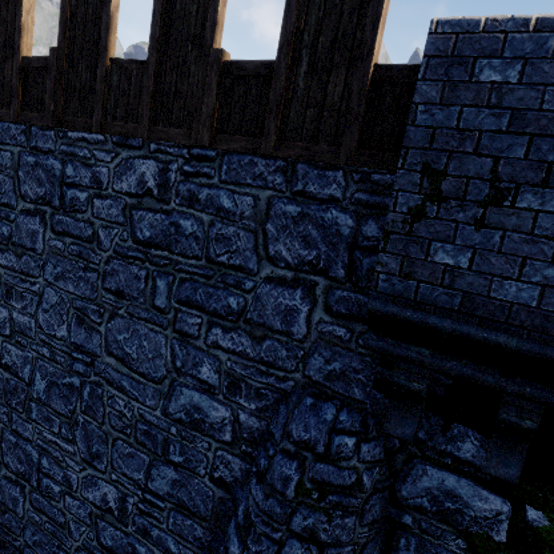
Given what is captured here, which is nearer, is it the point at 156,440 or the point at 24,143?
the point at 156,440

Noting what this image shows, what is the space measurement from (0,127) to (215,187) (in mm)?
4777

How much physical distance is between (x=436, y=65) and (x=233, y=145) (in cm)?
252

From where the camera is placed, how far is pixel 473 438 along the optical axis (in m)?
3.91

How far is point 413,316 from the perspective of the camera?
3695 mm

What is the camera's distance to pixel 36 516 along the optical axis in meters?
7.90

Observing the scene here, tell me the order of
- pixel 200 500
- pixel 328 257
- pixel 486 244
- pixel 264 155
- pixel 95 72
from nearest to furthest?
1. pixel 486 244
2. pixel 328 257
3. pixel 264 155
4. pixel 200 500
5. pixel 95 72

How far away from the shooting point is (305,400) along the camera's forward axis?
15.3 ft

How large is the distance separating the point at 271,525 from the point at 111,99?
5953 mm

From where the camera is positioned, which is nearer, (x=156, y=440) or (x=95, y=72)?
(x=156, y=440)

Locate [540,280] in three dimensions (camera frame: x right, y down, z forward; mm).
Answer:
(2120, 30, 3225)

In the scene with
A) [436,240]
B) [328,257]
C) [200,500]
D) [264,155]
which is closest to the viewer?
[436,240]

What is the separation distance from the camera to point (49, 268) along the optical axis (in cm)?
747

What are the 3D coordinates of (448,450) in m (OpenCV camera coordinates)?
(1.75, 1.78, 4.04)

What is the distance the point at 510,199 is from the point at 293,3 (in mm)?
3239

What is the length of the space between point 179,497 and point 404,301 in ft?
14.7

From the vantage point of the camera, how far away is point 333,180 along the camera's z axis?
4741 mm

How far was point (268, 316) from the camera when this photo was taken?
5.20 m

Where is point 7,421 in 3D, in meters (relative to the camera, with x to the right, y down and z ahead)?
(-4.95, 2.73, 8.30)

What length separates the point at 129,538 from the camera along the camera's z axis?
660 cm

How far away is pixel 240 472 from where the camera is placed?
545cm

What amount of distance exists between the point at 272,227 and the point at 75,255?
12.0 feet

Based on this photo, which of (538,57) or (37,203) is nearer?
(538,57)
